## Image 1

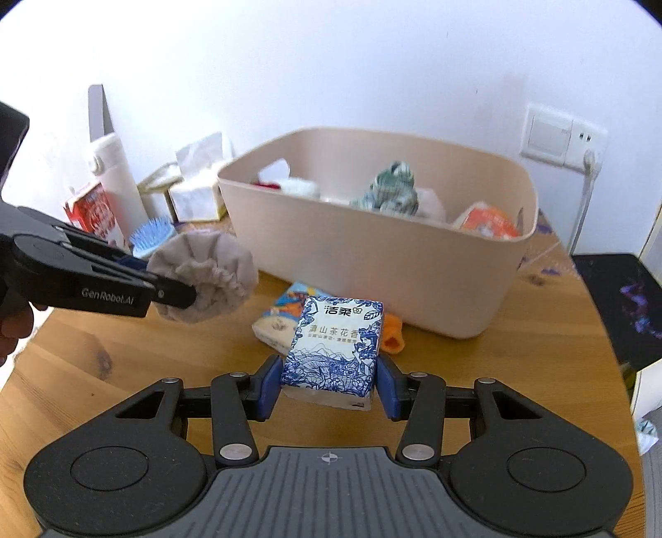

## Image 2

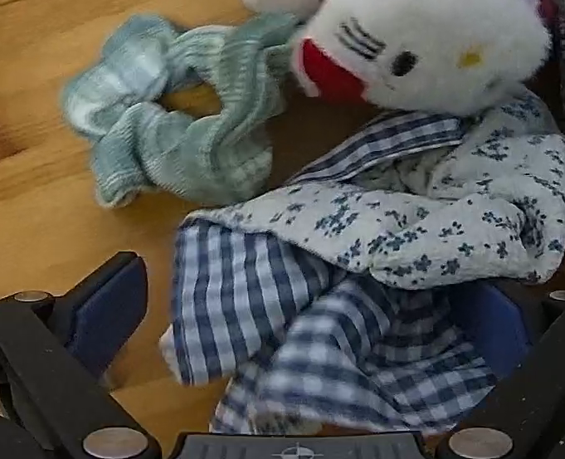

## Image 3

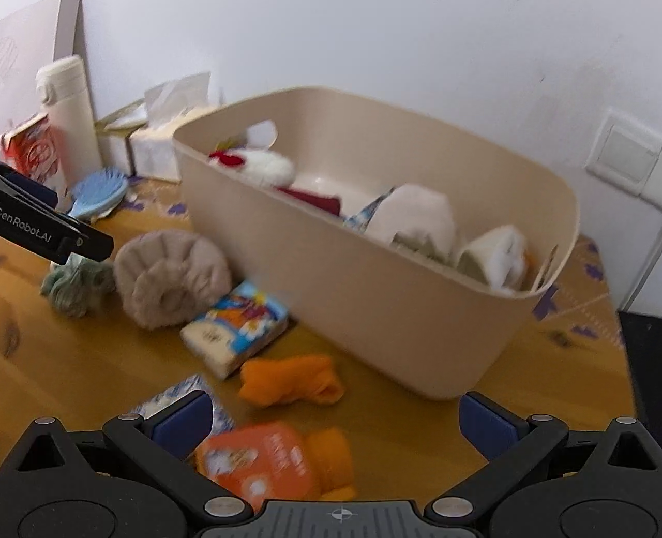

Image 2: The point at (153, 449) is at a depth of 6.7 cm.
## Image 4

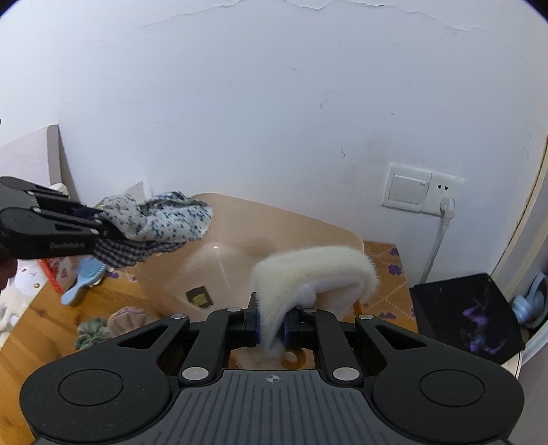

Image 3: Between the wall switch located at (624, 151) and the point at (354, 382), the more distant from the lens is the wall switch located at (624, 151).
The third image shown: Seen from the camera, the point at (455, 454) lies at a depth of 19.6 cm.
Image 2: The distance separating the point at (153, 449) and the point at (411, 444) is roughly 2.9 cm.
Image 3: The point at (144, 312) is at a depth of 22.3 cm.
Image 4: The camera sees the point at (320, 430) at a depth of 3.7 cm.
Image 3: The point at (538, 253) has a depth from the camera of 26.6 cm.
